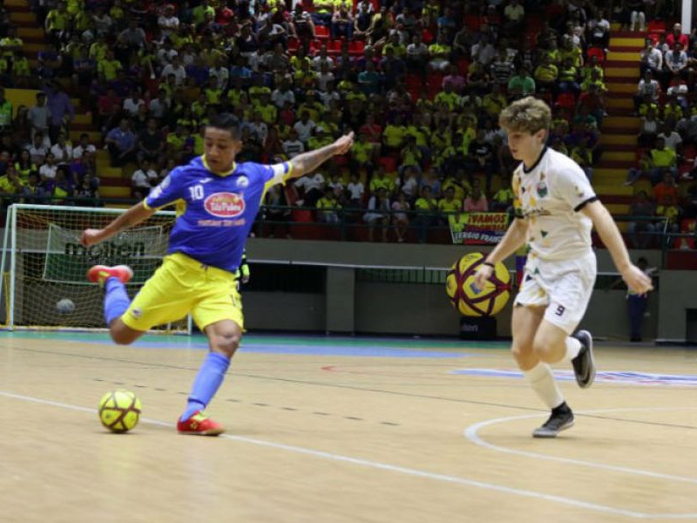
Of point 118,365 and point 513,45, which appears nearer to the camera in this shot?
point 118,365

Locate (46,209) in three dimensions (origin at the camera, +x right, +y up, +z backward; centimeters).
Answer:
(-591, 102, -2676)

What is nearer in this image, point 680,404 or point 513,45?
point 680,404

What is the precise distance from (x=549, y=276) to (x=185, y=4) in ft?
90.6

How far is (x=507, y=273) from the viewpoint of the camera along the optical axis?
29.1 meters

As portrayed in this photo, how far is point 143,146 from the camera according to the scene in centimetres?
2984

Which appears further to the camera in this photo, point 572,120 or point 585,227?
point 572,120

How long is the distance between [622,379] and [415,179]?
14.3m

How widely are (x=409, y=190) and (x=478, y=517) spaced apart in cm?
2451

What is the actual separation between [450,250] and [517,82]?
5.38m

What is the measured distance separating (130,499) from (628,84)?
3134 centimetres

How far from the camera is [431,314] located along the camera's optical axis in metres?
30.8

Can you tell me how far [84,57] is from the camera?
32.0 meters

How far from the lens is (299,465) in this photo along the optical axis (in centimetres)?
720

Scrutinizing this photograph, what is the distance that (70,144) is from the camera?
1156 inches

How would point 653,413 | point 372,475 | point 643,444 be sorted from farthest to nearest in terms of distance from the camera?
point 653,413
point 643,444
point 372,475

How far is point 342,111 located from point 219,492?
25885 millimetres

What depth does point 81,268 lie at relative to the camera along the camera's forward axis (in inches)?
1066

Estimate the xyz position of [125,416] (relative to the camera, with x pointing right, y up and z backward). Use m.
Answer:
(-1.38, -0.96, -8.47)

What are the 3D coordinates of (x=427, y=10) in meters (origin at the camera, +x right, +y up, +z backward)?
(2.05, 6.51, -35.58)

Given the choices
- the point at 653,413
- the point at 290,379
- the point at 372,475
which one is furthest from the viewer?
the point at 290,379

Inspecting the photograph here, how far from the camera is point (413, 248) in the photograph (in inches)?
1169

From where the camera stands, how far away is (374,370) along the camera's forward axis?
16.9 meters
